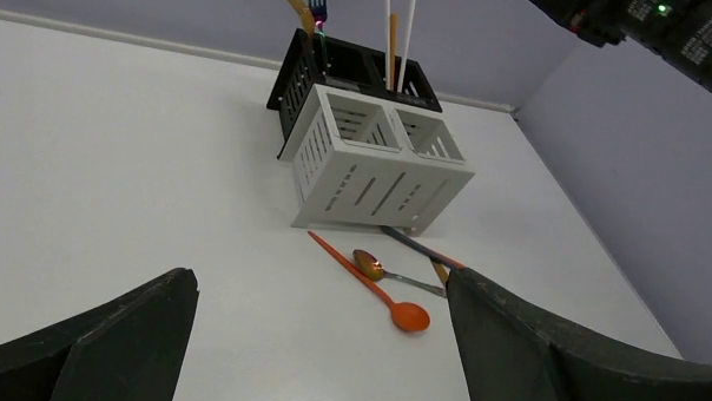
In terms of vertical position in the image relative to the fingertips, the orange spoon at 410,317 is further down.
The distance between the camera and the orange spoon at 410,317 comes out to 52.0 cm.
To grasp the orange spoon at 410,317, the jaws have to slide right.
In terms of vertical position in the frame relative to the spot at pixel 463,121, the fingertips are further down.
